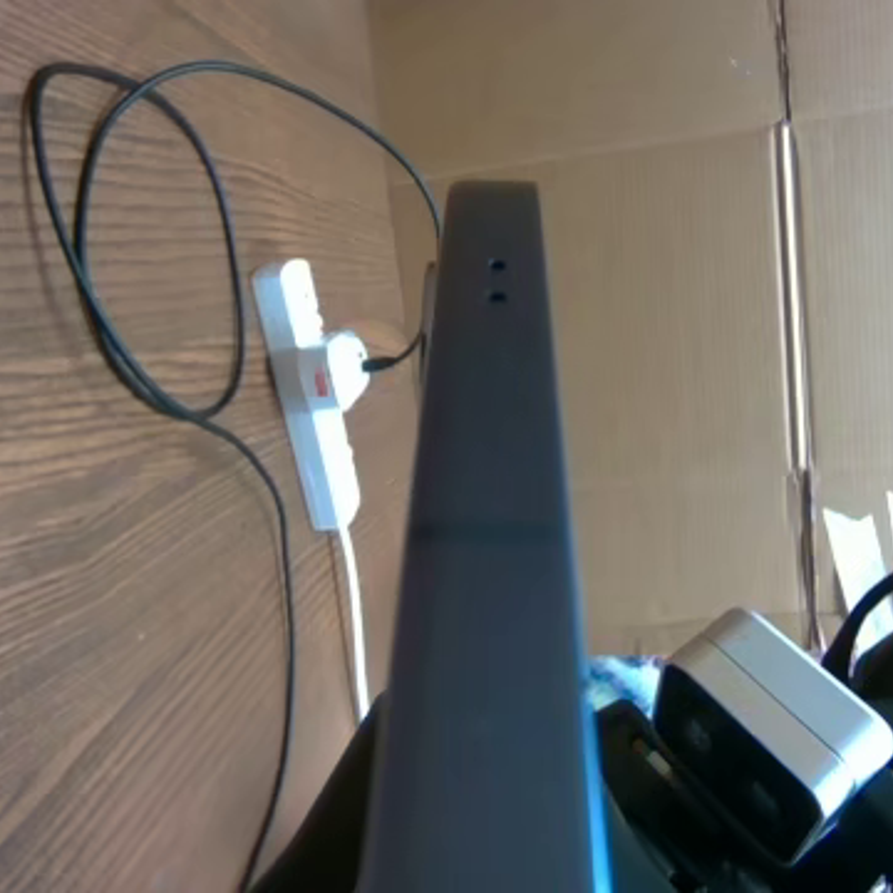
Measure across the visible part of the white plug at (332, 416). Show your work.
Physical span ≈ 20.6 cm
Edges: (293, 260), (357, 513)
Apparent span = √((357 - 293)² + (513 - 260)²) = 261 px
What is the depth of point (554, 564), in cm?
7.2
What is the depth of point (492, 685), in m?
0.06
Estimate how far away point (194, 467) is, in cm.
47.1
